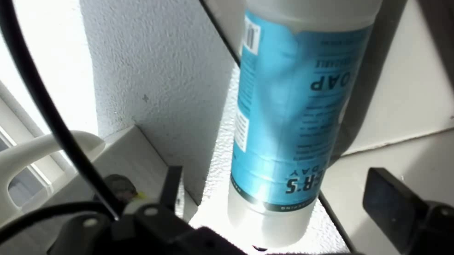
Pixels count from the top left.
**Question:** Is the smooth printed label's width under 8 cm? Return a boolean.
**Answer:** True

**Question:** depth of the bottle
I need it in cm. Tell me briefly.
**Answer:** The camera is 14.1 cm from the bottle.

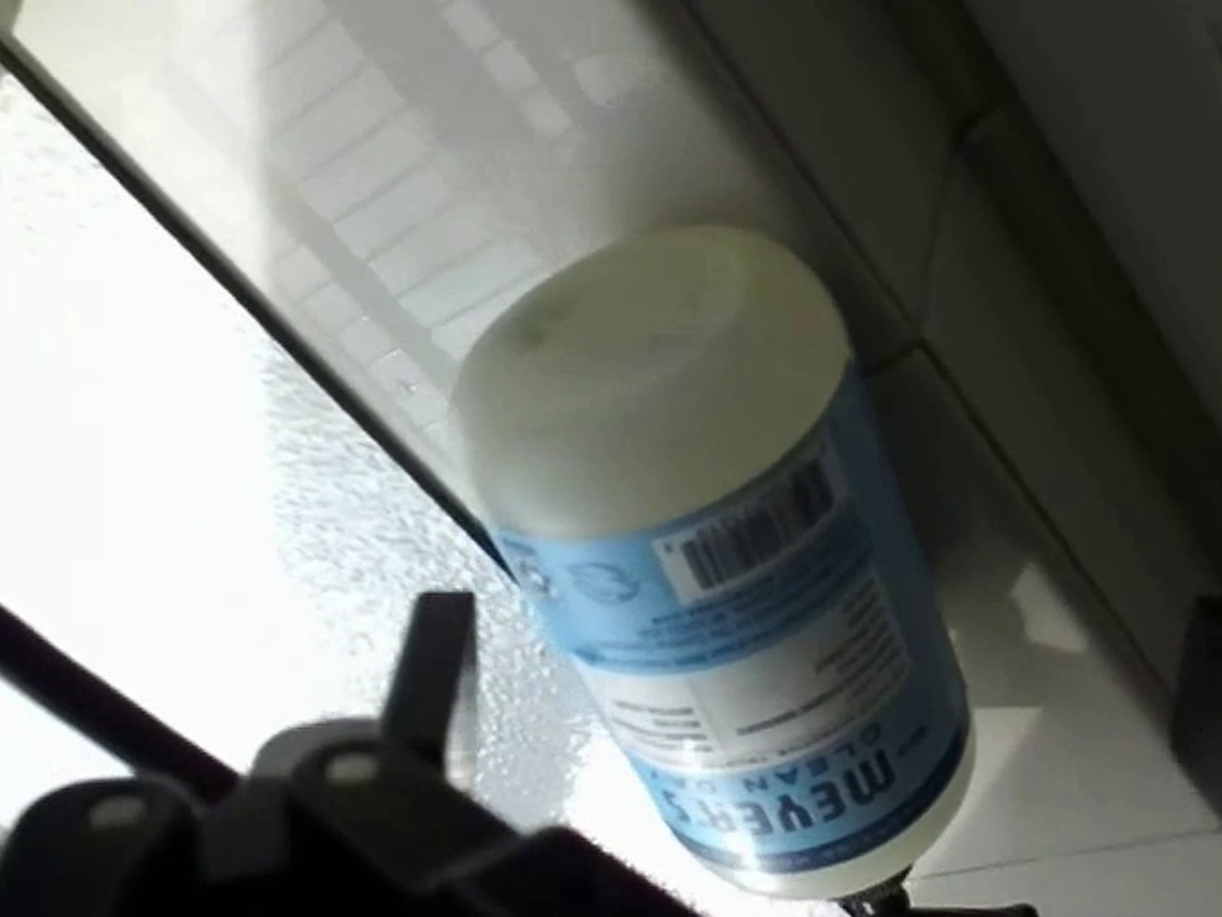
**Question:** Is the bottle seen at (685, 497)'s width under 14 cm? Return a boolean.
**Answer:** True

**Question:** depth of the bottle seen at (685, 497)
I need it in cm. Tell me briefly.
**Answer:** The camera is 18.9 cm from the bottle seen at (685, 497).

